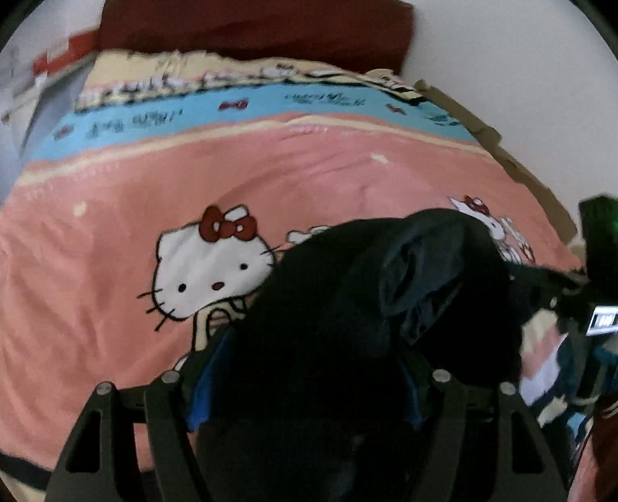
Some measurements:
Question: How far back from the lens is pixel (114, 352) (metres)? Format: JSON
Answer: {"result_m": 0.162}

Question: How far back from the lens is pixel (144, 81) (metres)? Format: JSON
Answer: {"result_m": 0.545}

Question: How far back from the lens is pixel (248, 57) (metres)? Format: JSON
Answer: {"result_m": 0.789}

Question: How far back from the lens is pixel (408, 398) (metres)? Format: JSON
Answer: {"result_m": 0.066}

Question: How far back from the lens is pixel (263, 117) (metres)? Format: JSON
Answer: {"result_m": 0.496}

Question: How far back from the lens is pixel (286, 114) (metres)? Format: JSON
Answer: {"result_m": 0.523}

